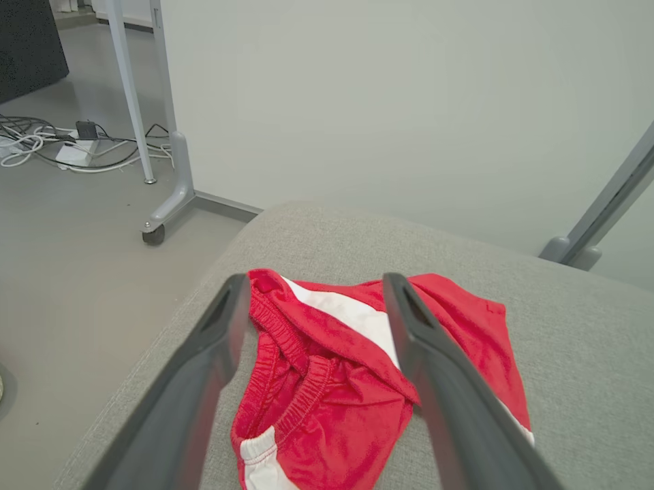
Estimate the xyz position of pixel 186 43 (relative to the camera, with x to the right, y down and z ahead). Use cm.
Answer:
(-31.5, -45.1, 74.8)

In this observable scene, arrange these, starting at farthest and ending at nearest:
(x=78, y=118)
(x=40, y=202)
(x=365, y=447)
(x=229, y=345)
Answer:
(x=78, y=118)
(x=40, y=202)
(x=365, y=447)
(x=229, y=345)

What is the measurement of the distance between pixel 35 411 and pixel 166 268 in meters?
0.404

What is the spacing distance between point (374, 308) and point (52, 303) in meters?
0.823

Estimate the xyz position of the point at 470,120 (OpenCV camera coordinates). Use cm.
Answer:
(28.4, -24.9, 67.0)

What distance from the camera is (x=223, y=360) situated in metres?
0.077

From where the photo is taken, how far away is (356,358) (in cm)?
24.3

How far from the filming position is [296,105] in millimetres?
757

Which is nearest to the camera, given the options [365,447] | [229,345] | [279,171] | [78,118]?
[229,345]

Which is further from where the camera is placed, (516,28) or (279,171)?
(279,171)

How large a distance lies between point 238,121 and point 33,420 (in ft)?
2.440

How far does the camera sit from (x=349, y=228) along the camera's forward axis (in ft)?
1.499

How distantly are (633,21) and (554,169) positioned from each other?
260 millimetres

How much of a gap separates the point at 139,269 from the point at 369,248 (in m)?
0.701

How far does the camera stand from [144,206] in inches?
41.59

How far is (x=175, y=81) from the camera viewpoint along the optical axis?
31.88 inches

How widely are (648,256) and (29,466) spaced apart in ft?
4.162

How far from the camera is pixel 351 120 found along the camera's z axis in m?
0.741

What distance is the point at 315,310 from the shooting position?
0.281m

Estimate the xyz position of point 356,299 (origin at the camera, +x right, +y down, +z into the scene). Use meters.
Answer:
(0.026, 0.047, 0.291)

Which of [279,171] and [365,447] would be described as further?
[279,171]

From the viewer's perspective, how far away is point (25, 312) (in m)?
0.717

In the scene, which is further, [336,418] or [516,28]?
[516,28]
